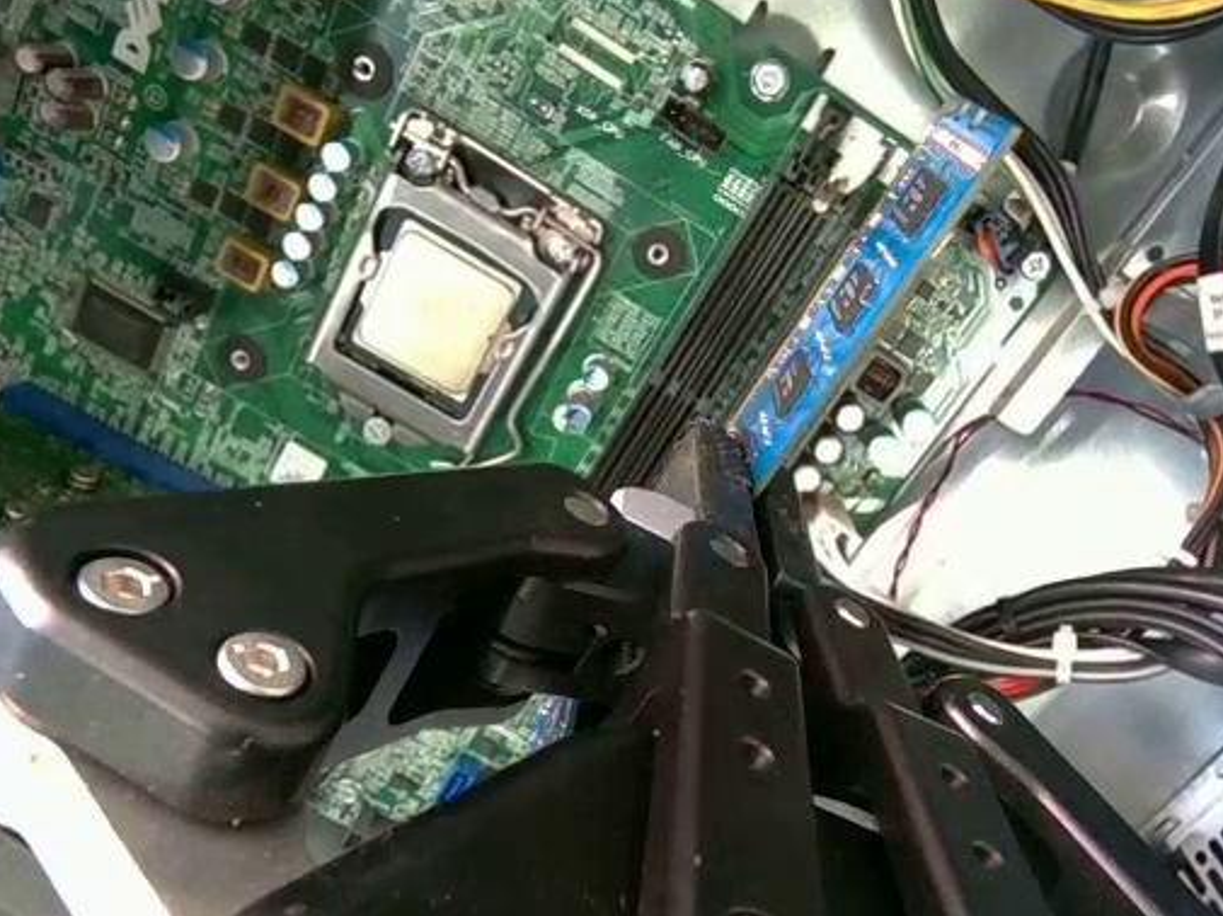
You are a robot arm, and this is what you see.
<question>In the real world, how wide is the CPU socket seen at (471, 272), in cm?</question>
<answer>5.1</answer>
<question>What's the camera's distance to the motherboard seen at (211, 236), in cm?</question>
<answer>22.3</answer>
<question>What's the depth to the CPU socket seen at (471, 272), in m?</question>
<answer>0.218</answer>
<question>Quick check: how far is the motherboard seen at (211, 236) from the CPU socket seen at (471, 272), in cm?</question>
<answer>6.3</answer>
